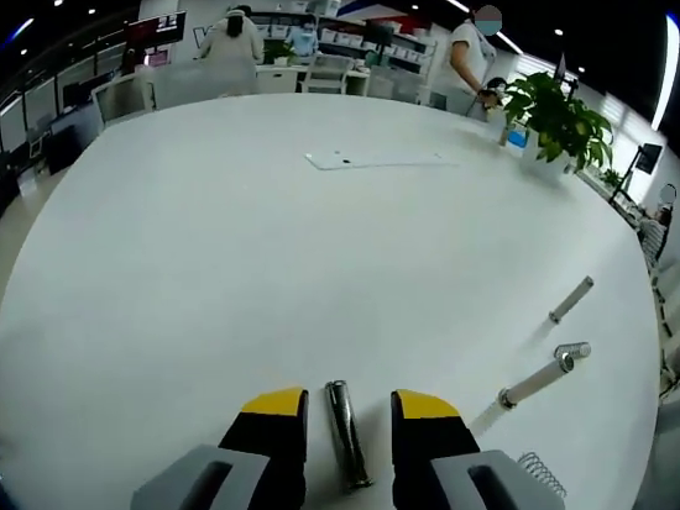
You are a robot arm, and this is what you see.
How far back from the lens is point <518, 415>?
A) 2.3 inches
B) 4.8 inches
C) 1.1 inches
B) 4.8 inches

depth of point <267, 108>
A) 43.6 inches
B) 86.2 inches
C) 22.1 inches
C) 22.1 inches

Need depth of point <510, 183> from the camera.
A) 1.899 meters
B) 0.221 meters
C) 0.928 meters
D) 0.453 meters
D) 0.453 meters

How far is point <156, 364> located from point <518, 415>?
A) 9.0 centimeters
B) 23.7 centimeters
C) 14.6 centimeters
B) 23.7 centimeters

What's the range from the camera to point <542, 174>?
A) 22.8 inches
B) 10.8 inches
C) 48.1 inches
A) 22.8 inches

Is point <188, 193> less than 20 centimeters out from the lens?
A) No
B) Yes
A) No

